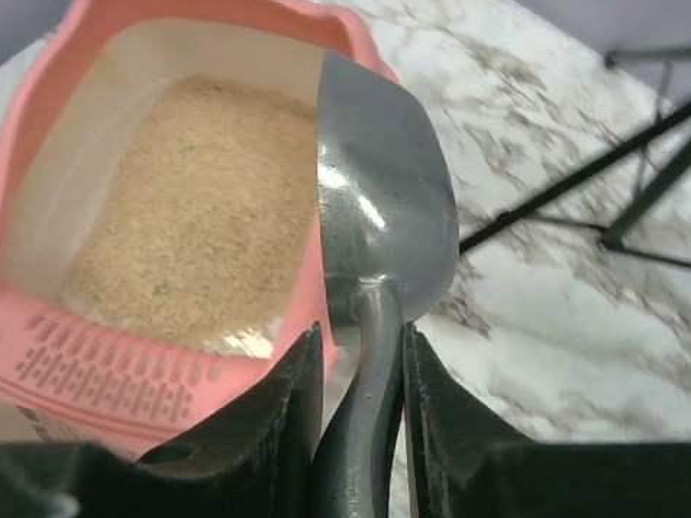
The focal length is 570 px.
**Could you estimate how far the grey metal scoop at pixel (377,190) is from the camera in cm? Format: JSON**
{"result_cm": 16}

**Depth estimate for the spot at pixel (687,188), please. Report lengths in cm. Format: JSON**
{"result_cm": 54}

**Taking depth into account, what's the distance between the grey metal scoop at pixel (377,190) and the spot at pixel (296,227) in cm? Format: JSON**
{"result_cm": 37}

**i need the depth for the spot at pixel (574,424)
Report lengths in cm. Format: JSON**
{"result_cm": 45}

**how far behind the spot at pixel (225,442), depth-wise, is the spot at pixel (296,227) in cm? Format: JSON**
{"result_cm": 44}

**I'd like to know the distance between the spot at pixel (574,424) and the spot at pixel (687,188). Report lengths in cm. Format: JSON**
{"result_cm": 27}

